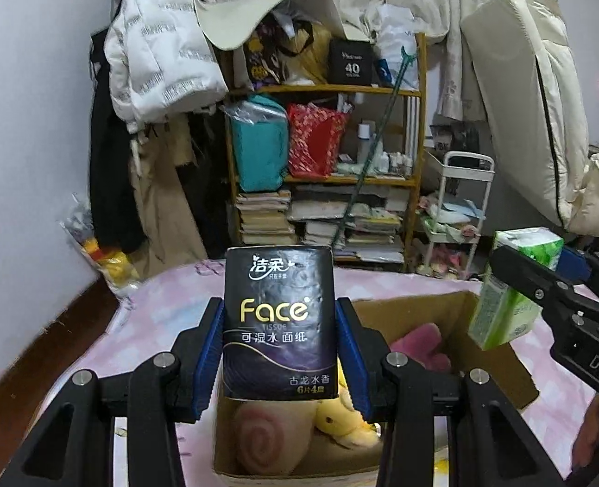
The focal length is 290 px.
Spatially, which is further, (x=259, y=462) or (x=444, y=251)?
(x=444, y=251)

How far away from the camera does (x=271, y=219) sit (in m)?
1.061

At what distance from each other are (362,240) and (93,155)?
104.7 cm

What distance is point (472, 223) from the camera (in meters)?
0.872

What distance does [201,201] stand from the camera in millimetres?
1063

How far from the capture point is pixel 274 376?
0.098 meters

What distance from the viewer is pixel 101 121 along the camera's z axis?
0.697 metres

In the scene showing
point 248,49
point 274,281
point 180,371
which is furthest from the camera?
point 248,49

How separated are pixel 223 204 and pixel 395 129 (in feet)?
2.556

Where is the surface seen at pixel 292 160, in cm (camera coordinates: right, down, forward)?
(-2.2, -28.9, 97.0)

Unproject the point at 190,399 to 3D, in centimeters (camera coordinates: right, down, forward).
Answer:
(-2.8, 4.1, 6.2)

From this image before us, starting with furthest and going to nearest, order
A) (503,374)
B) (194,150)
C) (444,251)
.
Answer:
(444,251) > (194,150) > (503,374)

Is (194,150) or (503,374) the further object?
(194,150)

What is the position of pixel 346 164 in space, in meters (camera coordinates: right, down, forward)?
(0.177, -0.292, 1.030)

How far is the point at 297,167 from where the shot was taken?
3.219ft

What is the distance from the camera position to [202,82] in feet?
1.902

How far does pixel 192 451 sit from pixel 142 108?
72.8 cm

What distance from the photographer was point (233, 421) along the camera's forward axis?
18.6 centimetres

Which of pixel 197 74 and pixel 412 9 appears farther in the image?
pixel 412 9

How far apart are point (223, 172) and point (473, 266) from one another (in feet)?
3.980

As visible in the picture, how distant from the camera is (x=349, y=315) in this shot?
0.107 m

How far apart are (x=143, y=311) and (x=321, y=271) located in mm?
409

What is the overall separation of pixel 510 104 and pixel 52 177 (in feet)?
5.220
